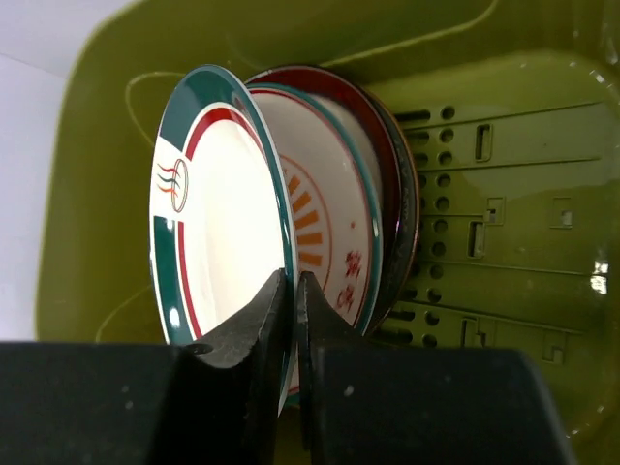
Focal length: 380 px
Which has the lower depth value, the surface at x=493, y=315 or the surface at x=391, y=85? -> surface at x=493, y=315
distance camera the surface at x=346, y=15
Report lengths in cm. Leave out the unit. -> 22.6
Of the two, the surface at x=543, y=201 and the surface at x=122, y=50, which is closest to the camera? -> surface at x=543, y=201
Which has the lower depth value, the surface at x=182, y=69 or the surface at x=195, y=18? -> surface at x=195, y=18
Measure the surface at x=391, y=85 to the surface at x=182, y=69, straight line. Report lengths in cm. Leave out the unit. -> 17.2
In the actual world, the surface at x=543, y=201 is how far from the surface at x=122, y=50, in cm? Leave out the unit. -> 31.2
